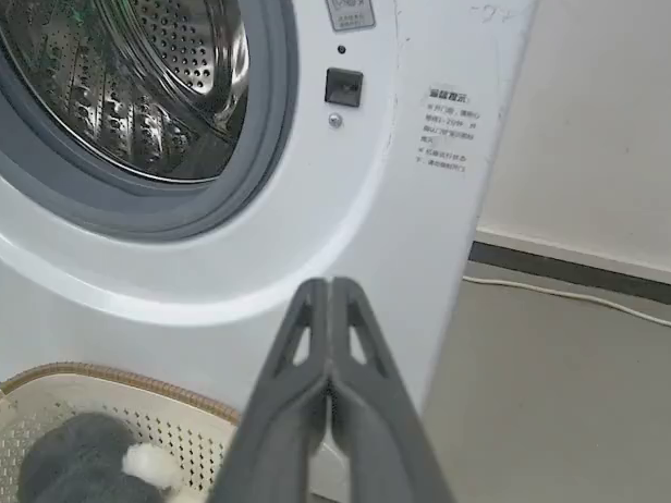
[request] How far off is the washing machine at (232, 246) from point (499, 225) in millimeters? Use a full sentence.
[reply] The Euclidean distance from point (499, 225) to the washing machine at (232, 246) measures 627 millimetres.
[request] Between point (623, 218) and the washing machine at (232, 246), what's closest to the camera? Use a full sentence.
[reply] Between point (623, 218) and the washing machine at (232, 246), the one closer to the camera is the washing machine at (232, 246).
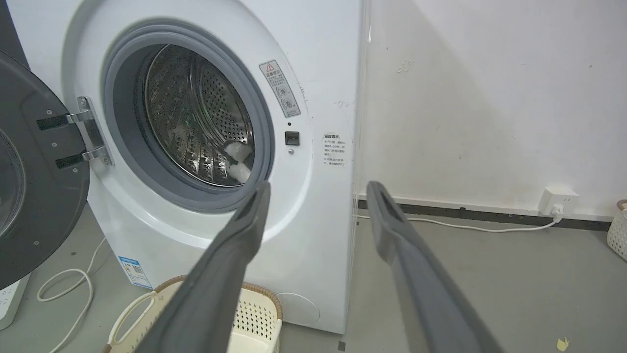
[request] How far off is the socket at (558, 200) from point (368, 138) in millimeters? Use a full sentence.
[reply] The Euclidean distance from point (368, 138) to the socket at (558, 200) measures 678 millimetres.
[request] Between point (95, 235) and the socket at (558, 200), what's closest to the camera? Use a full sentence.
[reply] Between point (95, 235) and the socket at (558, 200), the one closer to the camera is the socket at (558, 200).
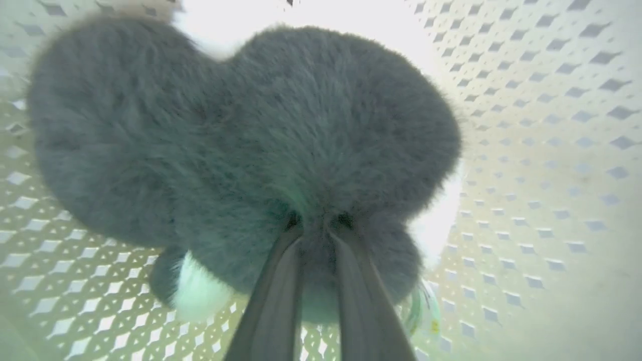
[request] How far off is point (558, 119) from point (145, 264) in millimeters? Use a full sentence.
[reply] The Euclidean distance from point (145, 264) to point (558, 119) measures 260 millimetres.
